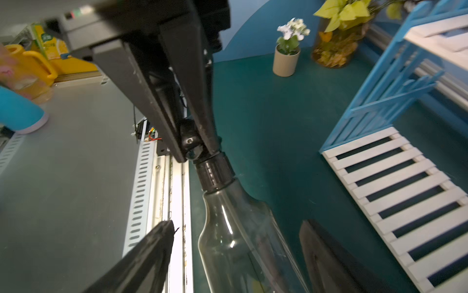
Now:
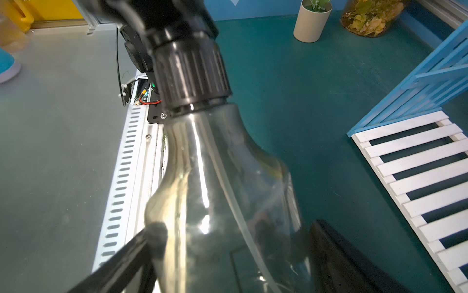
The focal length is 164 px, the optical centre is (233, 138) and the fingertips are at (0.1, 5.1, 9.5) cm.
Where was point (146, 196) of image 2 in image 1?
[159, 216]
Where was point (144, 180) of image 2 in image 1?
[156, 203]
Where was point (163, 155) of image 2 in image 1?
[170, 181]
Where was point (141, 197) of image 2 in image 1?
[155, 217]
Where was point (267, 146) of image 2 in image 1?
[256, 167]
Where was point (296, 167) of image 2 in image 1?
[279, 182]
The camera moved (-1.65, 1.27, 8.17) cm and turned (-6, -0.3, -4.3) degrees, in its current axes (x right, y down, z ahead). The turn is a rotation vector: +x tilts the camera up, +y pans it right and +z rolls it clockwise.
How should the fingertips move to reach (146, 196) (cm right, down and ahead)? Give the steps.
Same point in image 1: (159, 216)
Lens distortion: small
Corrected for the turn = (159, 216) rotated by (6, 0.3, 4.3) degrees = (158, 190)
Disparity in x = 158 - 146 = 12 px
Pixels from centre = 158 - 233 = -75 px
Depth = (focal length * move right - pixels from centre * move ahead) / disparity = (164 * (-1.65) - (-75) * 8.17) / 12 = (-270.6 - (-612.75)) / 12 = 342.15 / 12 = 28.5 cm
Right of the camera ≈ -15.2 cm
Down from the camera ≈ 9.4 cm
Offset = (right, down, depth) - fingertips = (-15.2, 9.4, 28.5) - (0.1, 5.1, 9.5) = (-15.3, 4.3, 19.0) cm
If I closed now, would that point be between the fingertips? no
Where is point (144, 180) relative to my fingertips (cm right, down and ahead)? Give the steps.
Same point in image 1: (156, 203)
Lens distortion: small
Corrected for the turn = (156, 203) rotated by (6, 0.3, 4.3) degrees = (156, 178)
Disparity in x = 156 - 144 = 12 px
Pixels from centre = 156 - 233 = -77 px
Depth = (focal length * move right - pixels from centre * move ahead) / disparity = (164 * (-1.65) - (-77) * 8.17) / 12 = (-270.6 - (-629.09)) / 12 = 358.49 / 12 = 29.9 cm
Right of the camera ≈ -16.4 cm
Down from the camera ≈ 7.0 cm
Offset = (right, down, depth) - fingertips = (-16.4, 7.0, 29.9) - (0.1, 5.1, 9.5) = (-16.5, 1.9, 20.4) cm
If I closed now, would that point be between the fingertips? no
